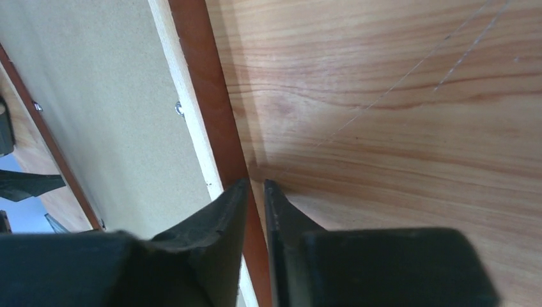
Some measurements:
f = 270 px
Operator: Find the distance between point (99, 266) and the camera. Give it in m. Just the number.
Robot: 0.034
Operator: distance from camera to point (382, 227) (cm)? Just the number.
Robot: 12.1
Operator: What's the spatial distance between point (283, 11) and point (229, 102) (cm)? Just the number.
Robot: 5.2
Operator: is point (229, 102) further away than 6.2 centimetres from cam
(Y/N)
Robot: Y
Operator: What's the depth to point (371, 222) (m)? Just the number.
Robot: 0.122
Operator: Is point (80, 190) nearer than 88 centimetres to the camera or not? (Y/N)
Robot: Y
